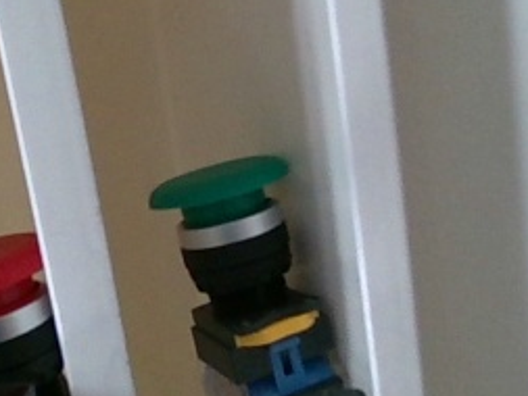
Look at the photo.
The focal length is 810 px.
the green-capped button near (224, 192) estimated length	3.3cm
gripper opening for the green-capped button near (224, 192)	1.5cm
